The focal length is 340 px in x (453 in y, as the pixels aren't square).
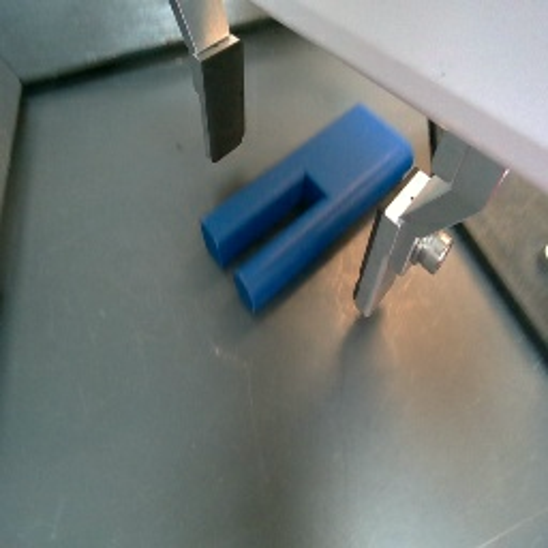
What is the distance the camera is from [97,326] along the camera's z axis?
140mm

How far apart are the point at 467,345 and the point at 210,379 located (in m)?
0.10

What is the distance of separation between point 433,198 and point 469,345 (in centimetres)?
6.1

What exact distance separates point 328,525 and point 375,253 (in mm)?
69

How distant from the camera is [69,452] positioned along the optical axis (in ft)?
0.39

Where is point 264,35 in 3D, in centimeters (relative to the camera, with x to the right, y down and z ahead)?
(-0.2, -13.2, 24.3)

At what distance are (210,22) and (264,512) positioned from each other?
0.15 meters

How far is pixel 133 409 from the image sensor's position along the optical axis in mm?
124

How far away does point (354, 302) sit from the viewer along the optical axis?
142 millimetres

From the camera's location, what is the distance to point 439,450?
11.4cm

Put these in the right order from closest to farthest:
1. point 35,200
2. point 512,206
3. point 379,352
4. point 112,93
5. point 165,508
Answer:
point 165,508 < point 379,352 < point 512,206 < point 35,200 < point 112,93

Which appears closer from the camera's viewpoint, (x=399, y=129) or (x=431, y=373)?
(x=431, y=373)

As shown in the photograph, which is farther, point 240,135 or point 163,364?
point 240,135

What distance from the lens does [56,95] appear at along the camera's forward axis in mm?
218

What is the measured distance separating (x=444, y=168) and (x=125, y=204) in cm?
14.6

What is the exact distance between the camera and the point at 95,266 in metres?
0.15

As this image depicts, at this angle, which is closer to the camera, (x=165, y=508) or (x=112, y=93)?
(x=165, y=508)

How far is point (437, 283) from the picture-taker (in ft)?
0.47

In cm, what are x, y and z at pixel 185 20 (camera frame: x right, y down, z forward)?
(-3.3, -7.8, 13.5)

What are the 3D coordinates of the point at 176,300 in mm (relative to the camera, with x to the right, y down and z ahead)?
(-39, 8, 145)

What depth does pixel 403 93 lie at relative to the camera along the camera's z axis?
0.222ft

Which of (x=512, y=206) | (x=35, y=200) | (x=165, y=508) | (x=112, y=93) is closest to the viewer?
(x=165, y=508)

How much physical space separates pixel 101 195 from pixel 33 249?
0.122 feet
